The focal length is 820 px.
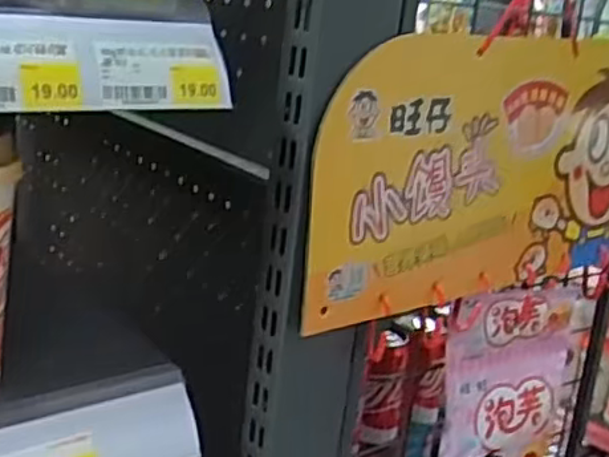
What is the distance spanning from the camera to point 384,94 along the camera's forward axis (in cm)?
45.5

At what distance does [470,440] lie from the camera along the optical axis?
58.2 cm

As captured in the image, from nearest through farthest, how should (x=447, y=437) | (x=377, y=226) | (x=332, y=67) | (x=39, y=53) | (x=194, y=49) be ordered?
(x=39, y=53) → (x=194, y=49) → (x=332, y=67) → (x=377, y=226) → (x=447, y=437)

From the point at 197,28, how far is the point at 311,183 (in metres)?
0.10

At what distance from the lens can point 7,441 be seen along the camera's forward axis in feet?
1.34

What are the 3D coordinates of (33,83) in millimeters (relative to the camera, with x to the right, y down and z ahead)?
(-111, -60, 337)

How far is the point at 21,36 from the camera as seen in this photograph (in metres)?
0.34

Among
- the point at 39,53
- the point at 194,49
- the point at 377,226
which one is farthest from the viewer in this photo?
the point at 377,226

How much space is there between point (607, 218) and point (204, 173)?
0.31 metres

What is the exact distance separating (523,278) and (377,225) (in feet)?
0.53

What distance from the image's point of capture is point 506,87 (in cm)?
52.0

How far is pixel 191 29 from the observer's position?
39.2 cm

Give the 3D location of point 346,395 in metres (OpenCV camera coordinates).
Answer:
(0.027, 0.106, 0.521)

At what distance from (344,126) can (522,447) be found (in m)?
0.31

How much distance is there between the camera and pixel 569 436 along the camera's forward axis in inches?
28.60

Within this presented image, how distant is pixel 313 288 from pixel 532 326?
8.45 inches

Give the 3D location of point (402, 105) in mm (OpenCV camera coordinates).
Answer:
(56, -70, 465)

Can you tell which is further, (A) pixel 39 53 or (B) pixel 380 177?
(B) pixel 380 177

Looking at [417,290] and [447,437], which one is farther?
[447,437]

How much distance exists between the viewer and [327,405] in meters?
0.51

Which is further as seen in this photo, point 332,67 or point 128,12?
point 332,67

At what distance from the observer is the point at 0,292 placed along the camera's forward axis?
16.53 inches

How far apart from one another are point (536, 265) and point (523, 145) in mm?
96
